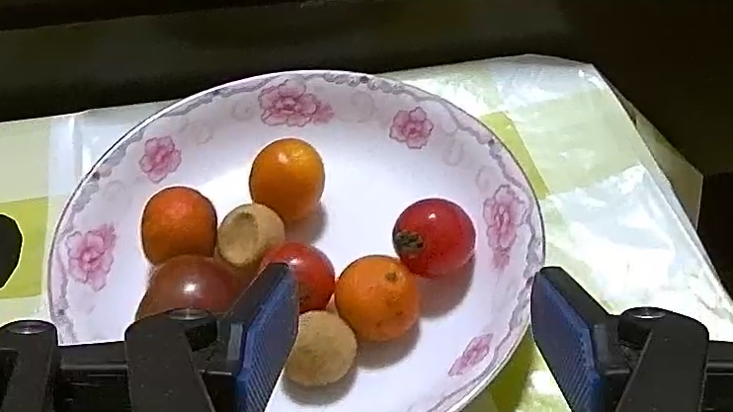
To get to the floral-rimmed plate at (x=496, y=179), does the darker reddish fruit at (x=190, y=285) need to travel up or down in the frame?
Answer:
up
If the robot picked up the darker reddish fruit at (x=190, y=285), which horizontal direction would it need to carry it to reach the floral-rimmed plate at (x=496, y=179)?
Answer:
right
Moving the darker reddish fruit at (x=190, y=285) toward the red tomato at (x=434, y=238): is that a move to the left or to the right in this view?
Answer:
right
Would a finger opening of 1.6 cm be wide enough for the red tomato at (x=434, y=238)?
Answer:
no
